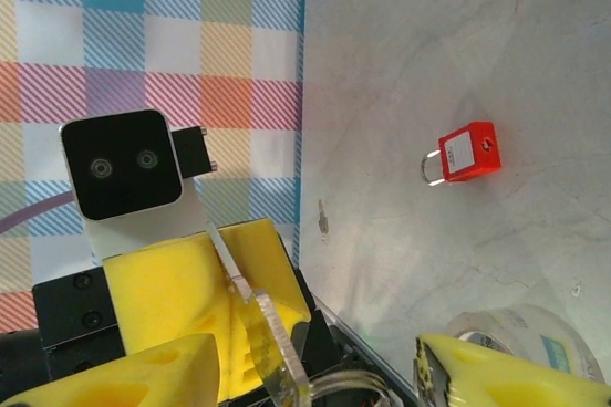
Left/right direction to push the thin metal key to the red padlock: right.
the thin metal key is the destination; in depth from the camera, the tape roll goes closer
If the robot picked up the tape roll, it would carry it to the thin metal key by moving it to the left in the frame.
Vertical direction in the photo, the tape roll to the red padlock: up.
